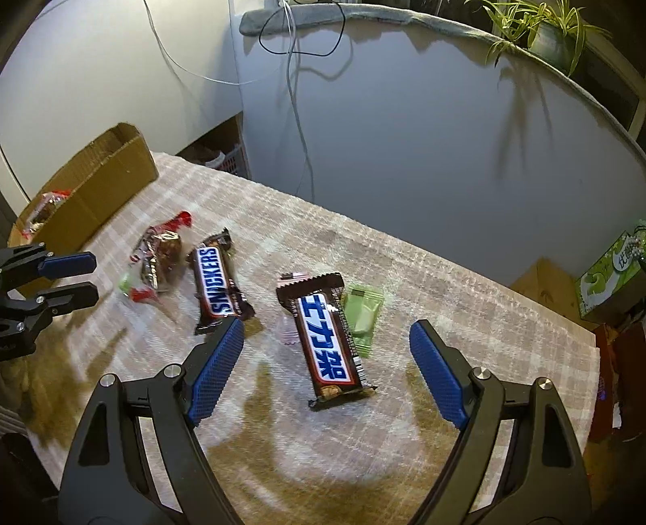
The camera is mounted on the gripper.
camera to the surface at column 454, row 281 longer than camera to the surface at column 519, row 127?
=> nope
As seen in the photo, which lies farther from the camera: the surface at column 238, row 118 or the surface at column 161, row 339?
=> surface at column 238, row 118
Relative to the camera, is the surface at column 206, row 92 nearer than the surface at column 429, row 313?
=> nope
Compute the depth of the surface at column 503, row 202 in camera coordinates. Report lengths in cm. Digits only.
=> 46.6
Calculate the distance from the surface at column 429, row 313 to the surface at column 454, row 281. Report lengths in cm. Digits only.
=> 3.8
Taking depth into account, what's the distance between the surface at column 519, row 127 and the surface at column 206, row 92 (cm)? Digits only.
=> 73.3
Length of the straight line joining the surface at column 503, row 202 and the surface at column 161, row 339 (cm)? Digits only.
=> 65.3
